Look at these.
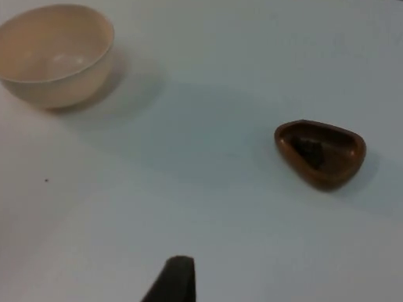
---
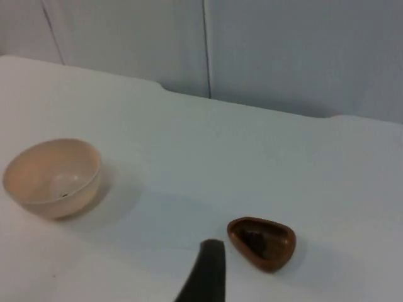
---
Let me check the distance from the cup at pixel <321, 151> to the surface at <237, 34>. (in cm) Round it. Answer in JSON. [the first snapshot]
{"answer_cm": 24}
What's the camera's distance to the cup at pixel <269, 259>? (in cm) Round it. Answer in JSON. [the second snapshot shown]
{"answer_cm": 50}
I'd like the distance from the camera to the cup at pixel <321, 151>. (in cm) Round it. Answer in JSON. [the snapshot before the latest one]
{"answer_cm": 50}
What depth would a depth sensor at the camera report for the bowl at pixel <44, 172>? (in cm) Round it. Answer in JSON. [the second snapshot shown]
{"answer_cm": 64}
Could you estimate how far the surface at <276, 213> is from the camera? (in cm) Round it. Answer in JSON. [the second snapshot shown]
{"answer_cm": 58}
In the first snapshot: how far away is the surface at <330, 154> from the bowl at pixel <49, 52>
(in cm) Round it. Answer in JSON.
{"answer_cm": 37}
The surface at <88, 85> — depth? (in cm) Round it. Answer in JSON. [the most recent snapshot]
{"answer_cm": 91}
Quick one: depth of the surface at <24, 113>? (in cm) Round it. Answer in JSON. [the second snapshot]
{"answer_cm": 83}
